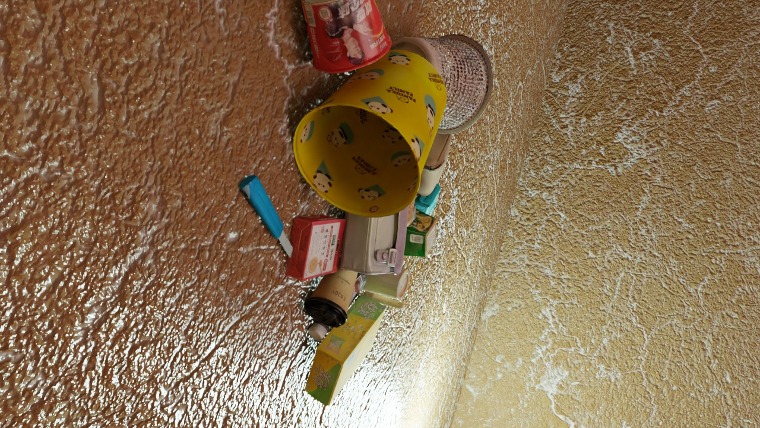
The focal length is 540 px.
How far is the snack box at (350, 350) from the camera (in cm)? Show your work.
Edges: (377, 301), (309, 394)
Actual size across the line of sight ≈ 26.0 cm
Apparent size = sqrt((377 - 309)^2 + (394 - 301)^2) = 115 px
Depth = focal length * actual size / apparent size = 540 * 26.0 / 115 = 122.1 cm
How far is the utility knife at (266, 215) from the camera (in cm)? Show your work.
Edges: (245, 177), (292, 249)
Actual size across the line of sight ≈ 14.4 cm
Apparent size = sqrt((292 - 245)^2 + (249 - 177)^2) = 86 px
Depth = focal length * actual size / apparent size = 540 * 14.4 / 86 = 90.4 cm
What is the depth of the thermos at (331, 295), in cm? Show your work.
Edges: (343, 269), (320, 323)
Actual size across the line of sight ≈ 12.2 cm
Apparent size = sqrt((343 - 320)^2 + (323 - 269)^2) = 59 px
Depth = focal length * actual size / apparent size = 540 * 12.2 / 59 = 111.7 cm
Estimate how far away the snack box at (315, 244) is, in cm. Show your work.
Edges: (314, 216), (304, 280)
Actual size across the line of sight ≈ 12.6 cm
Apparent size = sqrt((314 - 304)^2 + (280 - 216)^2) = 65 px
Depth = focal length * actual size / apparent size = 540 * 12.6 / 65 = 104.7 cm
